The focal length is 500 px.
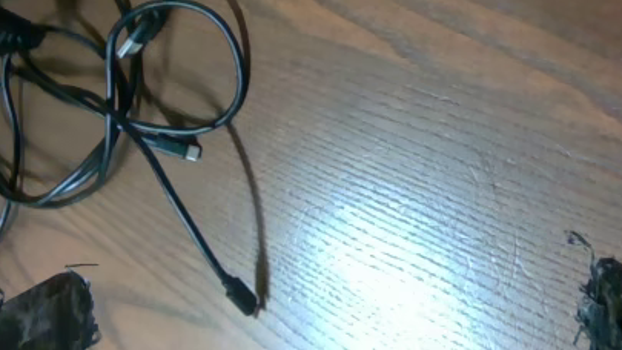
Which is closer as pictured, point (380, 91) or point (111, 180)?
point (380, 91)

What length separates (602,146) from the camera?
0.192 metres

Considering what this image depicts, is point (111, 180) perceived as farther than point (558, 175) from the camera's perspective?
Yes

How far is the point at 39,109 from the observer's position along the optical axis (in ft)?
1.149

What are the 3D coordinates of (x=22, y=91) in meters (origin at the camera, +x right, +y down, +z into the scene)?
(-0.207, -0.060, 0.356)

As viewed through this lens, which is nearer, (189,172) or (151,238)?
(189,172)

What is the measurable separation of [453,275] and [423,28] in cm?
11.3

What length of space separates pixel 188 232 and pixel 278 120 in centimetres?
9.5

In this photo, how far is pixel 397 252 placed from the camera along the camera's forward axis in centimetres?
24.2

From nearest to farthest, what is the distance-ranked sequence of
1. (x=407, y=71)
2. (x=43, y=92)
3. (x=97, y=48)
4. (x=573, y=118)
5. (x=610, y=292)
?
(x=610, y=292) < (x=573, y=118) < (x=407, y=71) < (x=97, y=48) < (x=43, y=92)

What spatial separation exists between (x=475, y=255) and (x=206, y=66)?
0.561 ft

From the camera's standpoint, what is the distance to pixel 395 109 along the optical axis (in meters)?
0.229

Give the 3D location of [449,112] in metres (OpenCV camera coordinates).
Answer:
(0.061, -0.028, 0.218)

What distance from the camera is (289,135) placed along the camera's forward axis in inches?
10.17

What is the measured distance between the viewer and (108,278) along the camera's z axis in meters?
0.345

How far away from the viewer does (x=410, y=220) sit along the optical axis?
0.236 m

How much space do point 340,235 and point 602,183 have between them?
0.120 meters

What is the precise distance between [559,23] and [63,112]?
0.305 metres

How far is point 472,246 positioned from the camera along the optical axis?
0.735 feet

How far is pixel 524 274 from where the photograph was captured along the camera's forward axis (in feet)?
0.708

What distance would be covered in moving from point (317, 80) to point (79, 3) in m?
0.179

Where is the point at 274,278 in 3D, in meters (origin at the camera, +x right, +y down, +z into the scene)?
(-0.020, 0.056, 0.279)

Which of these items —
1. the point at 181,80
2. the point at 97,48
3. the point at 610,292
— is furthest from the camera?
the point at 97,48
